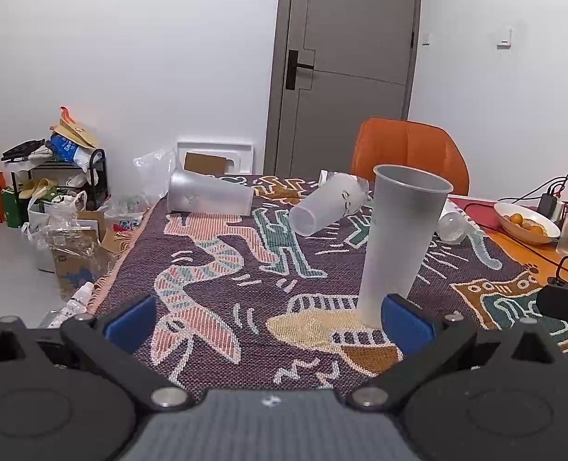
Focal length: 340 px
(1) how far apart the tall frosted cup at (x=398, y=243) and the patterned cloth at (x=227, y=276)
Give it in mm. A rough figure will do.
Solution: 225 mm.
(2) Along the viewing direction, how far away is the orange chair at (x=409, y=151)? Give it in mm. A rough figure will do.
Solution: 1122 mm.
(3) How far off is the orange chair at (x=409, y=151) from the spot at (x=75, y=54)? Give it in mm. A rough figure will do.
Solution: 1853 mm.
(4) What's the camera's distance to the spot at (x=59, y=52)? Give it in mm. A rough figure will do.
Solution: 1498 mm.
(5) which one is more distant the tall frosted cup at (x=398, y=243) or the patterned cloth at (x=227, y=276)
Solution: The patterned cloth.
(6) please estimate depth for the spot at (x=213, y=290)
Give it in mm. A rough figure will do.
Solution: 415 mm.
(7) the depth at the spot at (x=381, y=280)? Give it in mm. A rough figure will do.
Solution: 354 mm.
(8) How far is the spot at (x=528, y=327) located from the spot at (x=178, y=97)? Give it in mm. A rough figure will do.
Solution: 1969 mm.
